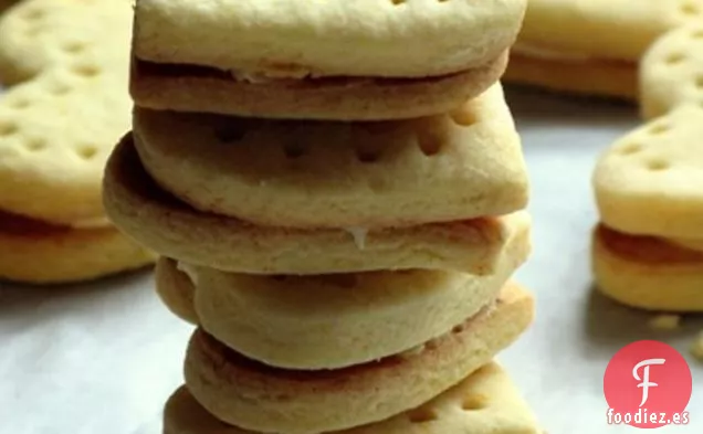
Q: How long is the shortbread cookie at pixel (x=291, y=244), measured along its longest visible side, in m? Format: JSON
A: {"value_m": 0.055}
Q: I want to know how far the shortbread cookie at pixel (x=291, y=244) is from the camera. Measure in m. Format: JSON
A: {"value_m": 0.289}
